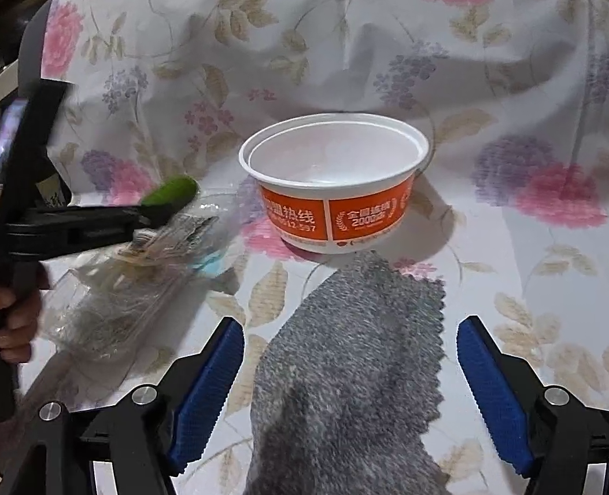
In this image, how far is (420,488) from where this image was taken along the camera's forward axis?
0.115 metres

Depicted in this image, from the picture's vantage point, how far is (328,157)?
31.9 centimetres

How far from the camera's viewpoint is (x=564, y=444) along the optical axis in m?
0.050

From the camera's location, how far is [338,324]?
197 millimetres

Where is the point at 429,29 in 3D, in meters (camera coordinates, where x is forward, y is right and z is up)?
(0.240, 0.098, 0.179)

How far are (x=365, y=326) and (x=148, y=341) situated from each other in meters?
0.153

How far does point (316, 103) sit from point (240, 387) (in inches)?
9.75

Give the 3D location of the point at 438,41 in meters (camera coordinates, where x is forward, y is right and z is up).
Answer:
(0.242, 0.106, 0.169)

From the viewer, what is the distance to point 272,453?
124mm

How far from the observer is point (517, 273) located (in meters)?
0.221

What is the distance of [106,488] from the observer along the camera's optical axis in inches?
5.99

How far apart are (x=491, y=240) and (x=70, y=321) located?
0.368 meters

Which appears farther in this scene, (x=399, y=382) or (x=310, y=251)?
(x=310, y=251)

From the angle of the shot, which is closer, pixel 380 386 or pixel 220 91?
pixel 380 386

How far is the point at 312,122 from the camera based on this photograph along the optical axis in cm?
31.0

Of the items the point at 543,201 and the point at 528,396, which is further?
the point at 543,201

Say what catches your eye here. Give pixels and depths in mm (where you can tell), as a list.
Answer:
- grey rag [351, 417]: 139 mm
- floral cloth [576, 301]: 184 mm
- clear plastic wrapper [114, 301]
- orange bowl [336, 179]

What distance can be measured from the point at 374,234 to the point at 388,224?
1.3 centimetres
